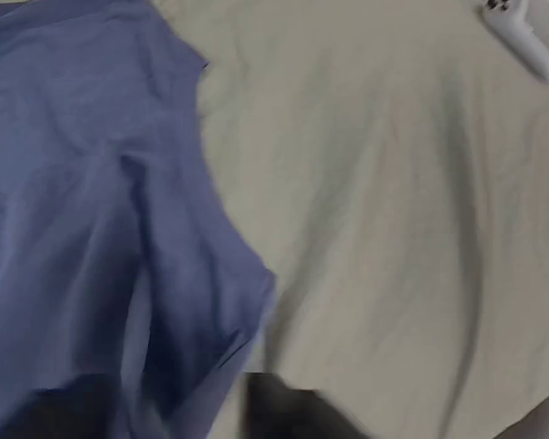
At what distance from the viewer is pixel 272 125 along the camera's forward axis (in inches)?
8.90

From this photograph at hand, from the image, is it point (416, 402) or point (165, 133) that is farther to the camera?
point (165, 133)

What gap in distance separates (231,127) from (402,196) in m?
0.12

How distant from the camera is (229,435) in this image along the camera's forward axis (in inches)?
5.53

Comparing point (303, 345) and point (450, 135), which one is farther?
point (450, 135)

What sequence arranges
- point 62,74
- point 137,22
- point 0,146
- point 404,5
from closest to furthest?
point 0,146 < point 62,74 < point 137,22 < point 404,5

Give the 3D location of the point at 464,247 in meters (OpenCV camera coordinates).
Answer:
(0.114, 0.015, 0.194)

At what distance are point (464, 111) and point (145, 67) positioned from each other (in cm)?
25.5

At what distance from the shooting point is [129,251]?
0.626ft

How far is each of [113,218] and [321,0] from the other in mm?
297

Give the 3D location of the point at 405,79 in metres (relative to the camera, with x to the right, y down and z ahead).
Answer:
(0.110, -0.110, 0.264)

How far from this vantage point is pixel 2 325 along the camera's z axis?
157mm

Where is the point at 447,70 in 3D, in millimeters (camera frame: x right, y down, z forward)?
(160, -128, 278)

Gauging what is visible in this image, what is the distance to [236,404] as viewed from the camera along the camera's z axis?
15.3 centimetres

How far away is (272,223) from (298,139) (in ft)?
0.21

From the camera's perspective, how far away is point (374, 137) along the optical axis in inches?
8.96

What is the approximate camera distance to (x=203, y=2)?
0.31 metres

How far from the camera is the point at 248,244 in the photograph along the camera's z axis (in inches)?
7.22

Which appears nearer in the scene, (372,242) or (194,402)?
(194,402)

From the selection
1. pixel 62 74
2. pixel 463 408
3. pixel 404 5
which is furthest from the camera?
pixel 404 5

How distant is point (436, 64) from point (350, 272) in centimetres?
21.9

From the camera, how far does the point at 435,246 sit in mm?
192

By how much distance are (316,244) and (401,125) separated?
0.12 meters
